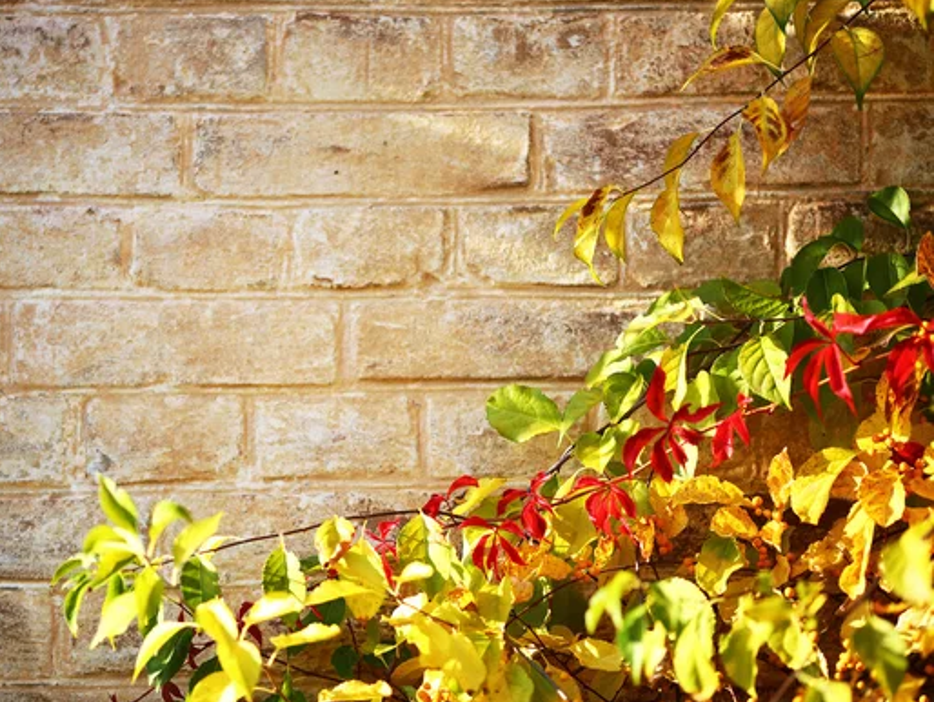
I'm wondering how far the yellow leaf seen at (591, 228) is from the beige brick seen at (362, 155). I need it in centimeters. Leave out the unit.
22.4
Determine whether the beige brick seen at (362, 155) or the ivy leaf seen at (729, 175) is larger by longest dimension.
beige brick
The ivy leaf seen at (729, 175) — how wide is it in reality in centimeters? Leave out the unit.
2.4
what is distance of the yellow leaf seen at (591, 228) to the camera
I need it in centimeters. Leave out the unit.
119.6
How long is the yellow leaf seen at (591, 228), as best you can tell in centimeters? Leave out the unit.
6.5
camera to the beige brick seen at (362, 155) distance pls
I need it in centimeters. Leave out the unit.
131.6
